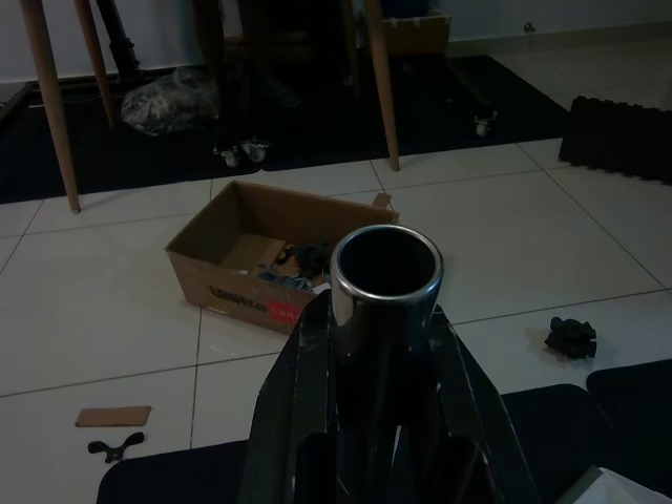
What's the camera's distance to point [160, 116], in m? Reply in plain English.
Looking through the camera, point [160, 116] is about 1.604 m away.
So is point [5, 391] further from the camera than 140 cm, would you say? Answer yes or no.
No
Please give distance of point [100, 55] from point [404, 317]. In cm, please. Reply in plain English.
The 3D distance between point [100, 55] and point [404, 317] comes to 183.2 cm.
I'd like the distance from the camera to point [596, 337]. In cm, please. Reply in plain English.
Point [596, 337] sits 90.0 cm from the camera.
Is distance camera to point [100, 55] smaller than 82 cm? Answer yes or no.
No
